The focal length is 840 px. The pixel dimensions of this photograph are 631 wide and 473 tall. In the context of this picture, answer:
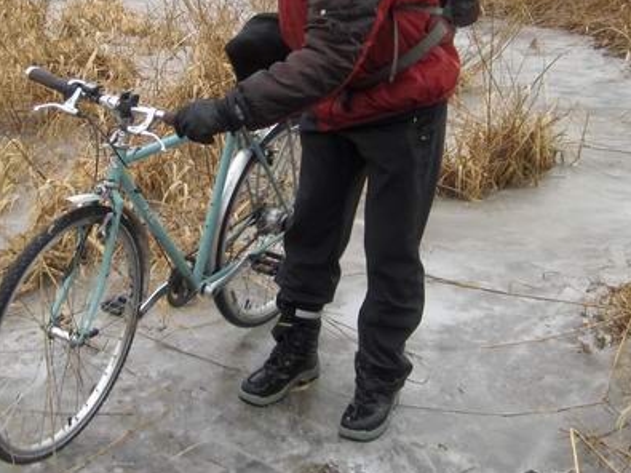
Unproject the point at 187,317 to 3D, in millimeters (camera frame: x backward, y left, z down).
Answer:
(-3219, 488, 305)

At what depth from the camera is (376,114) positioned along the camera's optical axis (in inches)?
91.3

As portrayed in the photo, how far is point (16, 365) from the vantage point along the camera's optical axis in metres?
2.77

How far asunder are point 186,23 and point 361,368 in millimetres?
3551

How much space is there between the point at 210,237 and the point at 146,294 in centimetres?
29

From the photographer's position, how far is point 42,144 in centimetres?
431

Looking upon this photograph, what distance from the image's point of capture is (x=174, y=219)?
359 cm

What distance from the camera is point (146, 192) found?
12.7ft

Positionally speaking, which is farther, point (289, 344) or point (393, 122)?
point (289, 344)

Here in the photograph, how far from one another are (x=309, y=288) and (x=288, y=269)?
91 millimetres

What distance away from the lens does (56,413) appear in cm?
257

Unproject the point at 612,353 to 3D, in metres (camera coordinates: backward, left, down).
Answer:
(-3.05, -0.98, 0.38)

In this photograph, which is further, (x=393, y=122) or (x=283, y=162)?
(x=283, y=162)

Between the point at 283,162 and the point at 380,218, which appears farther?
the point at 283,162

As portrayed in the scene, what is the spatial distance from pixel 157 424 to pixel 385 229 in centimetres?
93

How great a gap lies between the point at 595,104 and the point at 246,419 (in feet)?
11.6

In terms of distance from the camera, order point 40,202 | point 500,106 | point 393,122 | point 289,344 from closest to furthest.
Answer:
point 393,122
point 289,344
point 40,202
point 500,106

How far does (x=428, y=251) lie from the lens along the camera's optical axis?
368cm

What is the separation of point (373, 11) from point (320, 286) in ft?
3.37

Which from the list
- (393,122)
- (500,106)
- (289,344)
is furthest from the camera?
(500,106)

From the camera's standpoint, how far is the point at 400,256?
2532 mm

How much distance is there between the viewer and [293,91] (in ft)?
6.78

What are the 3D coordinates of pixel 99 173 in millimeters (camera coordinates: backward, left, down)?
(-3834, 1003, -290)
